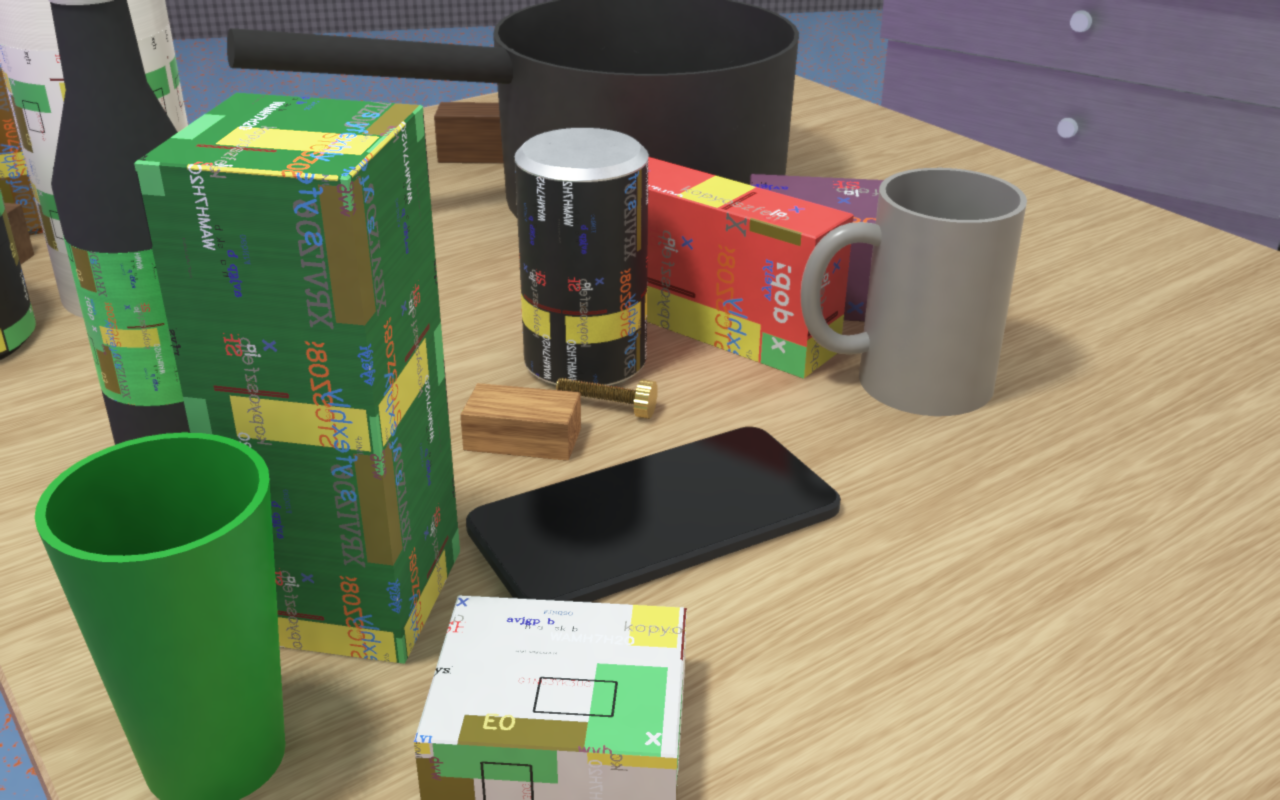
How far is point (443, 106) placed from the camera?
94.6 centimetres

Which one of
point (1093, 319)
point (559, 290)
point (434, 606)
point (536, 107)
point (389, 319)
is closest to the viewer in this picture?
point (389, 319)

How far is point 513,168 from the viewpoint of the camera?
84.3 cm

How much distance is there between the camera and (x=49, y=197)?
0.698 meters

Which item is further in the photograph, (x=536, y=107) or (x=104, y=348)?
(x=536, y=107)

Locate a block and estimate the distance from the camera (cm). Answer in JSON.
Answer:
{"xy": [521, 421], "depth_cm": 60.4}

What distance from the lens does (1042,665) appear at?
494 millimetres

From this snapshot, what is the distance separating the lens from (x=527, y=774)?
0.424 metres

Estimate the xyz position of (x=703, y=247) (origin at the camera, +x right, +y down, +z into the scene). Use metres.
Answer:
(0.034, -0.082, 0.685)

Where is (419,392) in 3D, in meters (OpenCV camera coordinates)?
(-0.082, -0.003, 0.476)

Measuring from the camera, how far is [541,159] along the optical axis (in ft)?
2.020

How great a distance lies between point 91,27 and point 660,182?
0.300 m

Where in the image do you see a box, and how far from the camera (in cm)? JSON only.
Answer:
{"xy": [739, 266], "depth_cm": 67.5}

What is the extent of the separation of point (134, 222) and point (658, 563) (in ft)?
0.854

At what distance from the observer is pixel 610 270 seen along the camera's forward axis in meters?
0.632

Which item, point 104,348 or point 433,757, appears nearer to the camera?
point 433,757

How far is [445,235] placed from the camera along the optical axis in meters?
0.837

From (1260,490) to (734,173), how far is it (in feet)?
1.189

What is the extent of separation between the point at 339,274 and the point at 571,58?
0.565 metres
